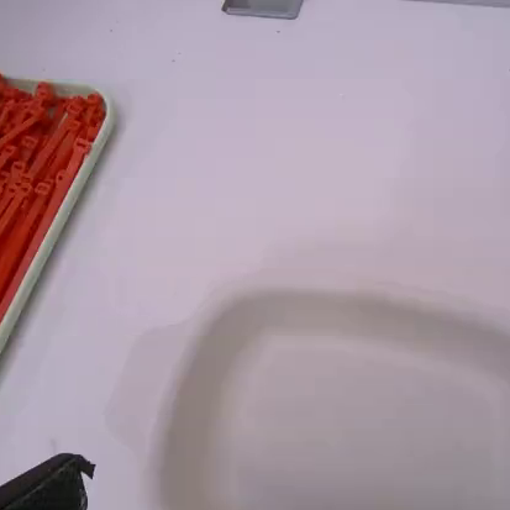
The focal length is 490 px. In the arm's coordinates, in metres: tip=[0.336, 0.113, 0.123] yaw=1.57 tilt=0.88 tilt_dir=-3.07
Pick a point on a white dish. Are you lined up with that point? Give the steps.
White dish: pixel (209, 325)
Where the gripper would land if lowered straight down: (350, 503)
Error right in the image ≈ -0.069 m
Error up in the image ≈ 0.086 m
Image right, in the arm's axes = (cos(yaw), sin(yaw)) = (cos(1.57), sin(1.57)) = (0.001, 1.000)
Image up, in the arm's axes = (-sin(yaw), cos(yaw)) = (-1.000, 0.001)
Move = error right × image right + error up × image up = -0.069 × (0.001, 1.000) + 0.086 × (-1.000, 0.001) = (-0.086, -0.069) m
Target = tip + move = (0.336, 0.113) + (-0.086, -0.069) = (0.250, 0.044) m
Distance to move = √((-0.086)² + (-0.069)²) = 0.110 m
Lined up (within 0.02 m)? 0.110 ≥ 0.02, so no
